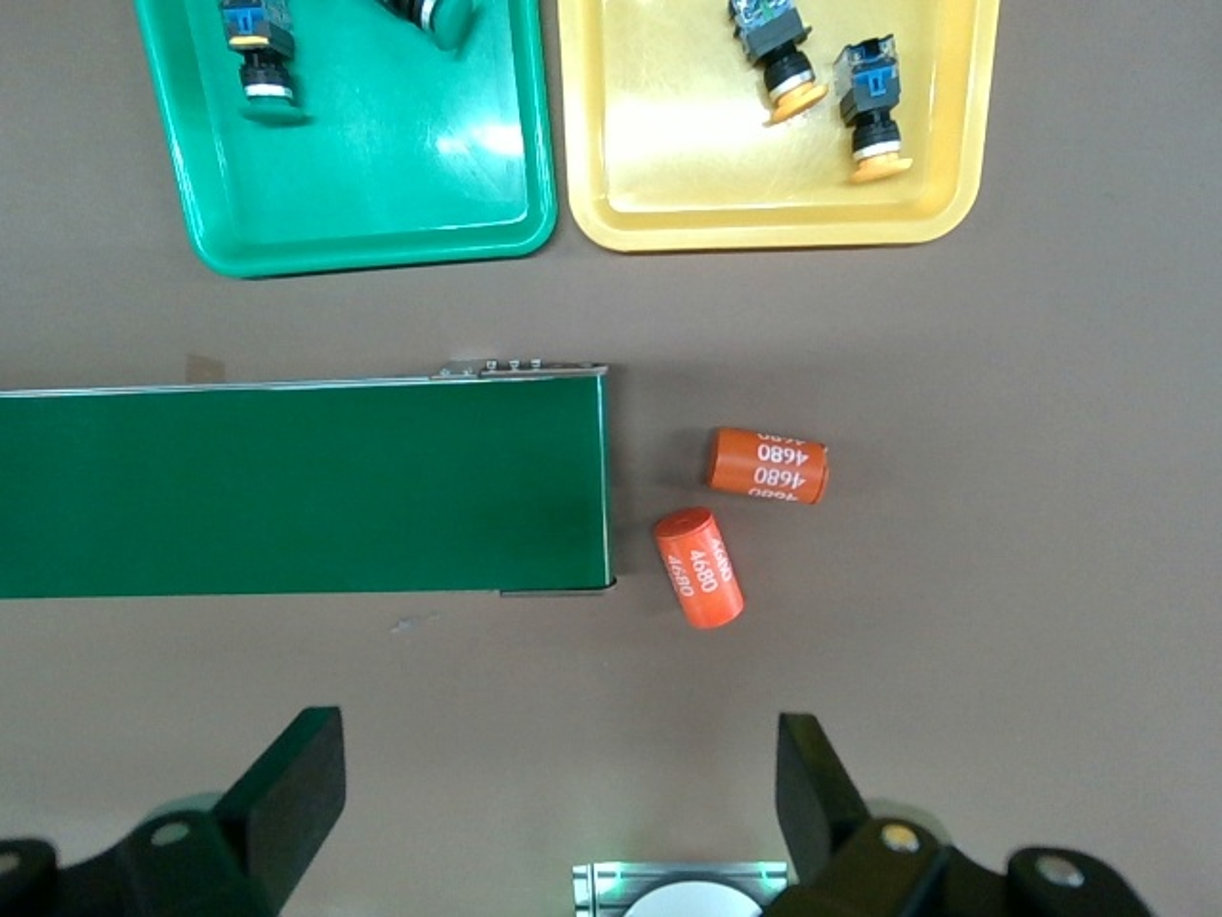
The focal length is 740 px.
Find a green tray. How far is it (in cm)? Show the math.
Position in the image: (417, 163)
Edge pixels: (169, 140), (546, 111)
Span in pixels = sqrt((546 - 169)**2 + (140 - 111)**2) = 378 px
True span ~ 25.0 cm
Depth = focal length * true span / span in pixels = 740 * 25.0 / 378 = 48.9 cm
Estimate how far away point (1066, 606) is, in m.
0.584
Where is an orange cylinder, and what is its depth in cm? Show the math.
Position in the image: (701, 577)
Edge pixels: (679, 513), (719, 624)
Span in pixels = sqrt((719 - 679)**2 + (624 - 513)**2) = 118 px
True span ~ 8.7 cm
Depth = focal length * true span / span in pixels = 740 * 8.7 / 118 = 54.6 cm
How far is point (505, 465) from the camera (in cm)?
49.4
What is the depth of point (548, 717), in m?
0.632
